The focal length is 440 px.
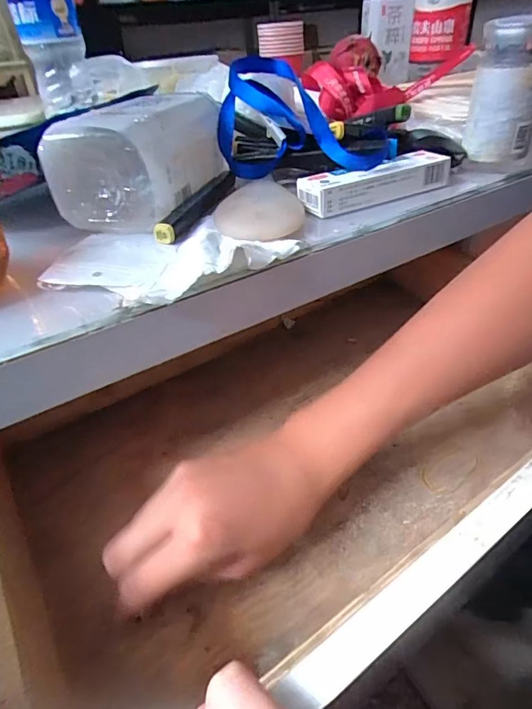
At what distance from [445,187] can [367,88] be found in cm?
16.1

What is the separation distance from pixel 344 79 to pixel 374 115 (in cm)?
9.3

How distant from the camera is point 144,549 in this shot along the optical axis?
0.772 feet

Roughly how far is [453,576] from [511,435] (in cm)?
22.9

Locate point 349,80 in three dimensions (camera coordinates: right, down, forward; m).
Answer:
(0.087, -0.285, 0.456)

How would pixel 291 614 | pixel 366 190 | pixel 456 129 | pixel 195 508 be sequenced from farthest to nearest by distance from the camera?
1. pixel 456 129
2. pixel 366 190
3. pixel 291 614
4. pixel 195 508

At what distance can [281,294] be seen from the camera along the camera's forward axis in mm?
302

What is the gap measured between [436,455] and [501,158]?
0.853 ft

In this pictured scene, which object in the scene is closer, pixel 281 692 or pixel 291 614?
pixel 281 692

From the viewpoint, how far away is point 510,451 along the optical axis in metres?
0.366

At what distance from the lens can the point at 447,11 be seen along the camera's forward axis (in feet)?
2.110

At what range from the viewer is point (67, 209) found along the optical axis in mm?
316

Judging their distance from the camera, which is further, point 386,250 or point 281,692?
point 386,250

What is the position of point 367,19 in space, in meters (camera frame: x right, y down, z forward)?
(0.175, -0.580, 0.757)

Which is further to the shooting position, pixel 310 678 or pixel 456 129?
pixel 456 129

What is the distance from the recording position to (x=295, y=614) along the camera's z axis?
0.277 meters

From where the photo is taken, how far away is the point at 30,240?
1.079 feet

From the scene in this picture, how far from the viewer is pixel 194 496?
0.239 meters

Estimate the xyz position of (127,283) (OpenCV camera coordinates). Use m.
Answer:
(-0.080, -0.041, 0.253)

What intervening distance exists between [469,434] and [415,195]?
0.207 m

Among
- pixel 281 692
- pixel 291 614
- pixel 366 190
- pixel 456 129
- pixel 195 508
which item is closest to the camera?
pixel 281 692

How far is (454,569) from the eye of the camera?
192mm

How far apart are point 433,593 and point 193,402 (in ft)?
0.890
